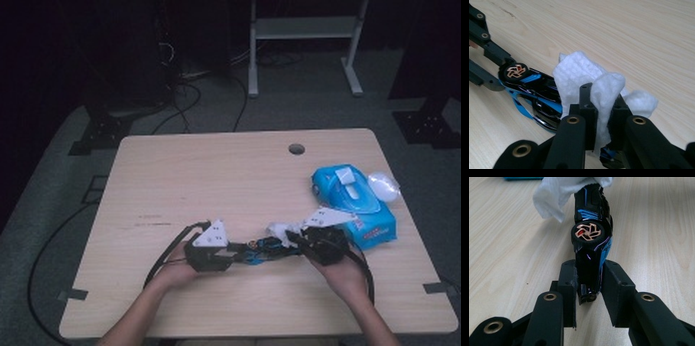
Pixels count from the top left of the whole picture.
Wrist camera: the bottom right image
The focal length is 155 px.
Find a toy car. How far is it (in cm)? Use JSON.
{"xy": [590, 244], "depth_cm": 8.0}
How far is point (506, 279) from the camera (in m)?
0.16
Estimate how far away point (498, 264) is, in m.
0.17
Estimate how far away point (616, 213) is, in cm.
21.6
